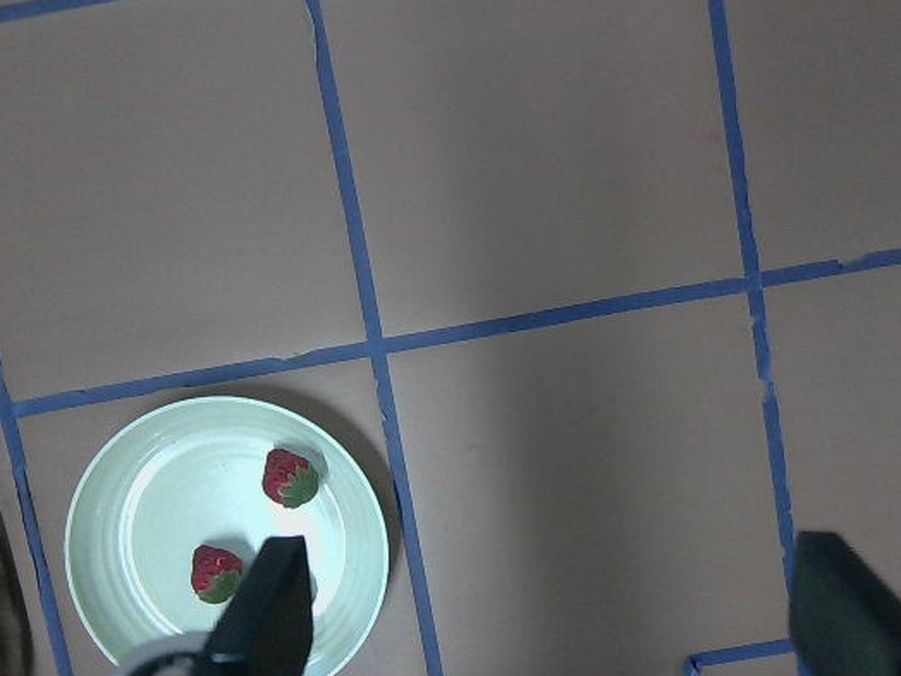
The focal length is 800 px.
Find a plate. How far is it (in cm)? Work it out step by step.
Location: (174, 484)
Opposite edges: (68, 511), (387, 567)
Size in pixels = √((387 − 68)² + (567 − 511)²) = 324 px
True size ≈ 19.8 cm
Distance = focal length × true size / size in pixels = 800 × 19.8 / 324 = 48.9 cm
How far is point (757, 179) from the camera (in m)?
0.492
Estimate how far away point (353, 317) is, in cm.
49.9
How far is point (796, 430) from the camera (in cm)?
50.7
